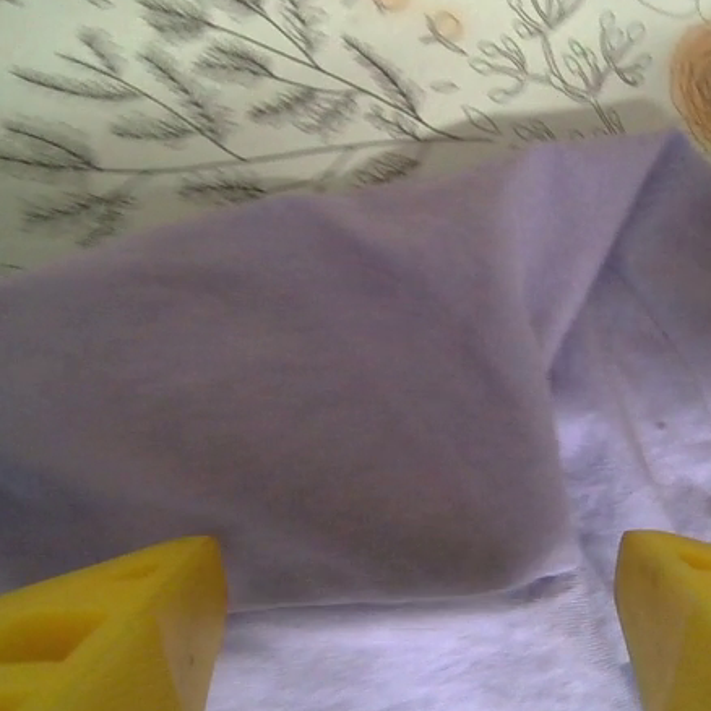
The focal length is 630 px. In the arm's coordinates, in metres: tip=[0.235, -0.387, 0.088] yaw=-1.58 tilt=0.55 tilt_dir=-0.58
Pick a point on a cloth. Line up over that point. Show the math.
Cloth: at (419, 393)
Going straight down, the gripper lands at: (370, 508)
Gap right in the image: about 0.011 m
Gap up in the image: about 0.022 m
Image right, in the arm's axes = (cos(yaw), sin(yaw)) = (cos(-1.58), sin(-1.58)) = (-0.009, -1.000)
Image up, in the arm's axes = (-sin(yaw), cos(yaw)) = (1.000, -0.009)
Move = gap right * image right + gap up * image up = 0.011 * (-0.009, -1.000) + 0.022 * (1.000, -0.009) = (0.022, -0.011) m
Target = tip + move = (0.235, -0.387) + (0.022, -0.011) = (0.257, -0.398) m
Distance to move = sqrt(0.022^2 + (-0.011)^2) = 0.025 m
Already lined up (within 0.02 m)? 0.025 >= 0.02, so no
